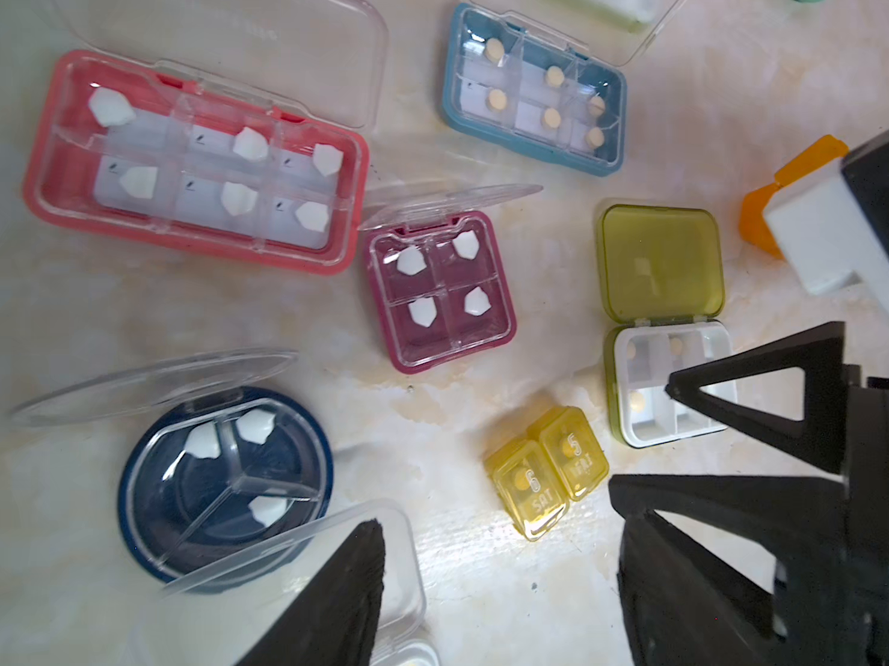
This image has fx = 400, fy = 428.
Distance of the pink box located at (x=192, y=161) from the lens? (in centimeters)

17 centimeters.

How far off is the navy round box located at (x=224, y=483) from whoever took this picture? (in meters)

0.16 meters.

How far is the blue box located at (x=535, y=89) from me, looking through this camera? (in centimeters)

24 centimeters.

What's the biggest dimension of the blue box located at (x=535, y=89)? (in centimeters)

12 centimeters.

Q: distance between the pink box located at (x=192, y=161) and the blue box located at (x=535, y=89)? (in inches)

7 inches.

